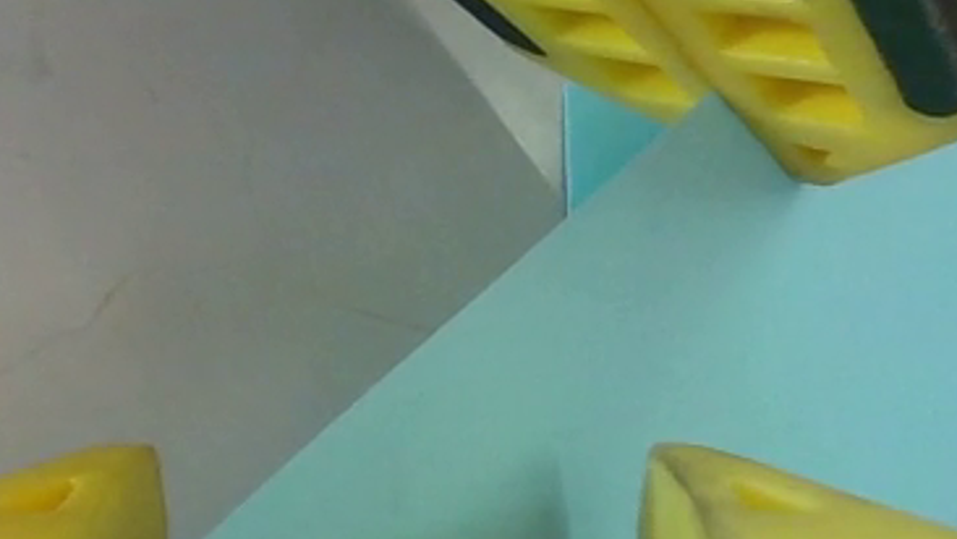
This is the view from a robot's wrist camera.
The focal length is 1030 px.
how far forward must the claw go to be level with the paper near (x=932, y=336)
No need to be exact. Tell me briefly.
Approx. 47mm.
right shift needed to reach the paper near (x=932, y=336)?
yes
